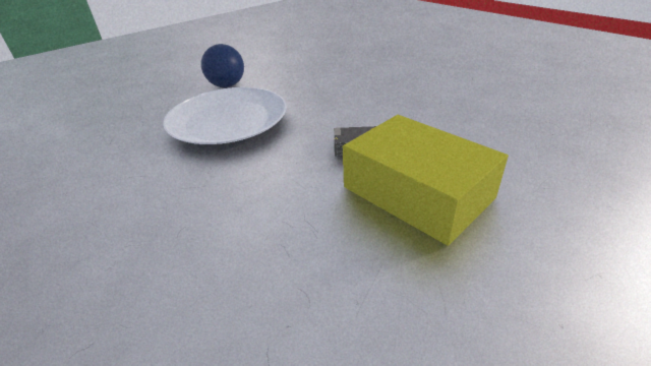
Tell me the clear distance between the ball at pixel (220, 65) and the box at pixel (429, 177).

0.296 meters

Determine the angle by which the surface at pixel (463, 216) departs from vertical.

0°

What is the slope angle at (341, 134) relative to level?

0°

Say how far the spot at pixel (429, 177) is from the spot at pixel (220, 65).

0.395 meters

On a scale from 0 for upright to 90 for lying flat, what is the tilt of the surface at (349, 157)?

0°

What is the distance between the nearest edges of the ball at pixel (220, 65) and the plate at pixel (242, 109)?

0.017 meters

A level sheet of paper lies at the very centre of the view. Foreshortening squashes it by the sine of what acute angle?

37°

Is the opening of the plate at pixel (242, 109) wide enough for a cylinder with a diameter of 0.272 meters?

no

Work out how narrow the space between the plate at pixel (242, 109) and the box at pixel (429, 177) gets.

0.138 meters

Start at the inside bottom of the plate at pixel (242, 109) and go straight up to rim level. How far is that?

0.012 meters

